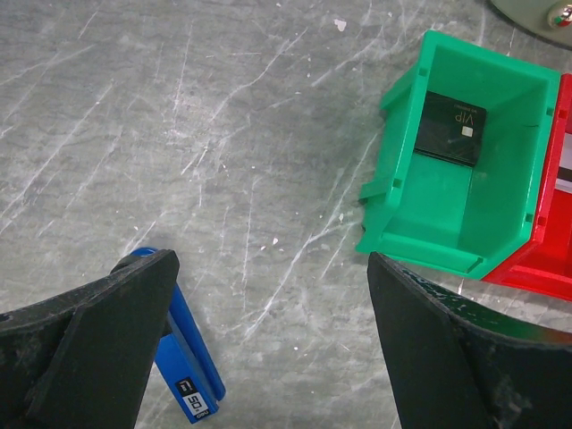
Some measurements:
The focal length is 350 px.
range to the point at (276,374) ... 13 in.
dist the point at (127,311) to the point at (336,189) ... 10 in.
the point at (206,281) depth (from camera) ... 13 in.
